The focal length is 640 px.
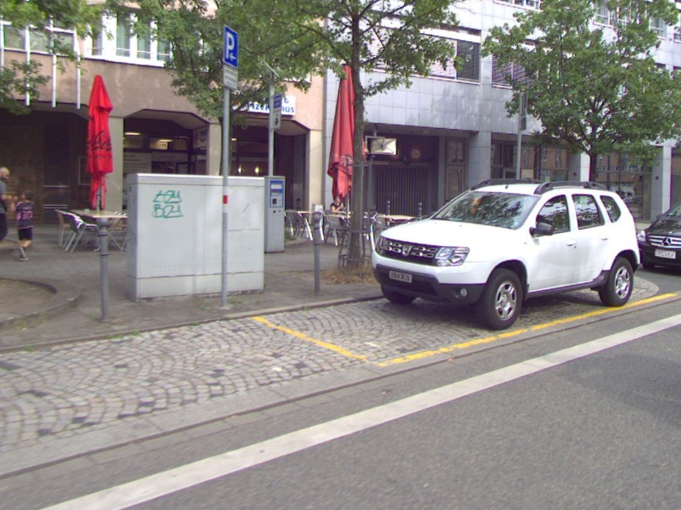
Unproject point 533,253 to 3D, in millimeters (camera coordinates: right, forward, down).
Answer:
(2253, 7552, -23)

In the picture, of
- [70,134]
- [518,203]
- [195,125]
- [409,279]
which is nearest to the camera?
[409,279]

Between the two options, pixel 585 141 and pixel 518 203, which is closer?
pixel 518 203

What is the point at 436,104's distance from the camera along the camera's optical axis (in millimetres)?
23517

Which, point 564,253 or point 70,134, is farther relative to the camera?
point 70,134

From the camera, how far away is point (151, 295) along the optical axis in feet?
25.3

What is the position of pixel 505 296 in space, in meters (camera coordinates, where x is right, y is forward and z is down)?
(1.85, 7.28, 0.44)

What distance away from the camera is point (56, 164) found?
19591mm

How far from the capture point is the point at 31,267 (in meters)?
10.2

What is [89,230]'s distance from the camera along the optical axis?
13.2m

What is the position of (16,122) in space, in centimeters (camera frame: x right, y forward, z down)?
(-991, 1887, -387)

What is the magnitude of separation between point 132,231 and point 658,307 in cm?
706

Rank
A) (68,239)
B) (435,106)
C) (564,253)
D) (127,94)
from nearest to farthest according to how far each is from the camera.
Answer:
(564,253), (68,239), (127,94), (435,106)

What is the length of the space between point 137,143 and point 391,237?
1995 centimetres

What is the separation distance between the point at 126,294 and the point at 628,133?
19405mm

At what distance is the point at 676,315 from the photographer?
8.27 meters

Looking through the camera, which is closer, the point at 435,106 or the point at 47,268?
the point at 47,268

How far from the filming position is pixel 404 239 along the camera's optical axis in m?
7.59

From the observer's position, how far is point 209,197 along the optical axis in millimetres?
7975

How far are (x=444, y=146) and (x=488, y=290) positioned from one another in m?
20.9

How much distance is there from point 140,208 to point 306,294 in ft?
7.75

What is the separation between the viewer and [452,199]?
29.0 ft

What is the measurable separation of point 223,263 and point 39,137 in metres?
14.1
